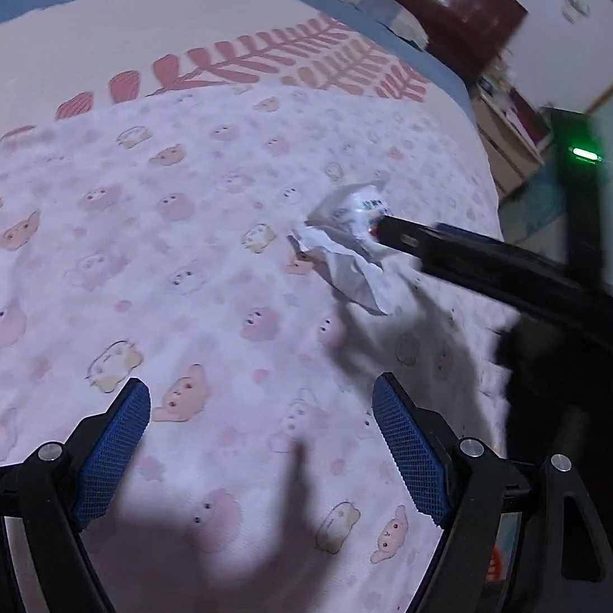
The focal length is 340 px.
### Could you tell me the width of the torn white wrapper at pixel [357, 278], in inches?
1.2

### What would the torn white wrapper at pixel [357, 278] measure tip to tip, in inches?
4.0

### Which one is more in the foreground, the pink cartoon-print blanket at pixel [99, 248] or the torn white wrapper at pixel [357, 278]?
pink cartoon-print blanket

